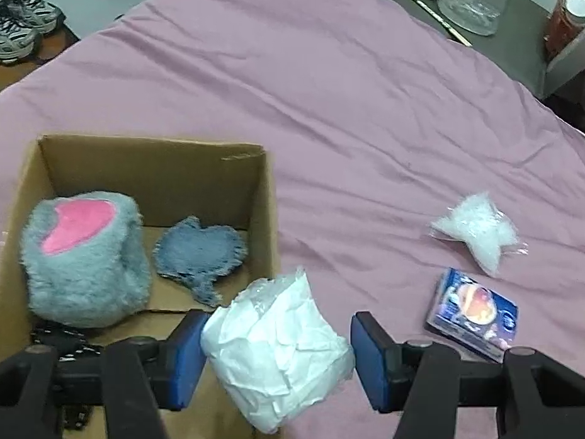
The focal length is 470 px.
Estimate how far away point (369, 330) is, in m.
0.123
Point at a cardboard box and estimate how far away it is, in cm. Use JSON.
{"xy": [136, 167], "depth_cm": 28.6}
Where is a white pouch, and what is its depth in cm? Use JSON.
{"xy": [475, 227], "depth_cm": 36.7}
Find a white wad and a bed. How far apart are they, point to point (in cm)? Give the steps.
White wad: pixel (279, 349), depth ~ 12.2 cm
Bed: pixel (349, 73), depth ~ 48.1 cm
Gap across the image ~ 19.7 cm
Depth gap = 48.1 - 12.2 = 35.9 cm
Total distance = sqrt(gap across the image**2 + depth gap**2) = sqrt(19.7**2 + 35.9**2) = 40.9 cm
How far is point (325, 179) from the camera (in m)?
0.396
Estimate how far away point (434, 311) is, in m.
0.324
